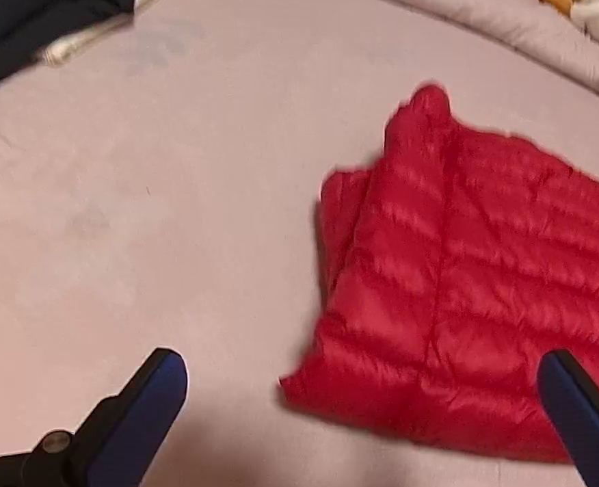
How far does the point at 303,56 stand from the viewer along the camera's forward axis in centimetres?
45.2

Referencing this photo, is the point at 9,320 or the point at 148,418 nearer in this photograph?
the point at 148,418

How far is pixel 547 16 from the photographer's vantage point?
0.621 meters

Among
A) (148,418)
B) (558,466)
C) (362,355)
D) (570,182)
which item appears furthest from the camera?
(570,182)

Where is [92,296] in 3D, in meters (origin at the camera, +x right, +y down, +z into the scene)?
(-0.132, 0.033, 0.242)

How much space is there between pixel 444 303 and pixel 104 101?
13.40 inches

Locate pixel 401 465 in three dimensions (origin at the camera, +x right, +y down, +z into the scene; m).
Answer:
(0.054, 0.127, 0.211)

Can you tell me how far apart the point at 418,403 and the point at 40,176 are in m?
0.311

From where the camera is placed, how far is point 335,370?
0.182m

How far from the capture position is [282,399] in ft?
0.745

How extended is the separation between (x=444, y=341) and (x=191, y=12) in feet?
1.646

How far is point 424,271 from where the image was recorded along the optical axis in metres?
0.198

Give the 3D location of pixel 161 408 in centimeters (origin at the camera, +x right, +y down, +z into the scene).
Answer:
(-3.6, 4.1, 9.6)

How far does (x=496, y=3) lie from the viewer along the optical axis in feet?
1.966

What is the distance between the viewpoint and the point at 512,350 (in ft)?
0.593

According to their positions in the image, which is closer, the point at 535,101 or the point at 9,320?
the point at 9,320

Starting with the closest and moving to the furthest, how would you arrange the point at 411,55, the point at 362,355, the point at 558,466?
the point at 362,355
the point at 558,466
the point at 411,55

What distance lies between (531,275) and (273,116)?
0.265 meters

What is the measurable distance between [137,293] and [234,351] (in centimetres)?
7.2

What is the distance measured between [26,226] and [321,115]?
0.277m

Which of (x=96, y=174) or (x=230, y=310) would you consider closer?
(x=230, y=310)

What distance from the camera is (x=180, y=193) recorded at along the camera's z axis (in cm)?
30.2

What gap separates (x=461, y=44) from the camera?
57.8 cm
